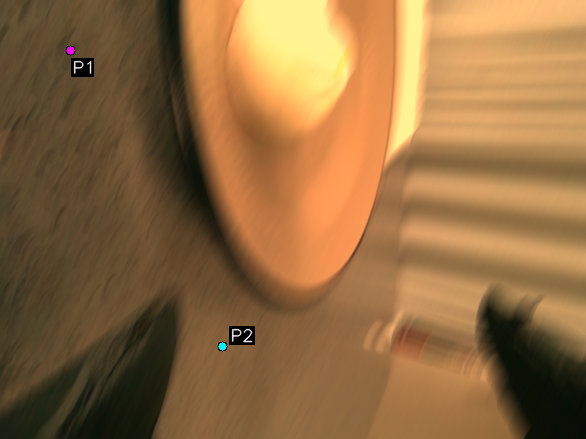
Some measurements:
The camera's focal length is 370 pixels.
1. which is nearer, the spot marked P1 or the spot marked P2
The spot marked P1
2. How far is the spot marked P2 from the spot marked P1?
15.7 cm
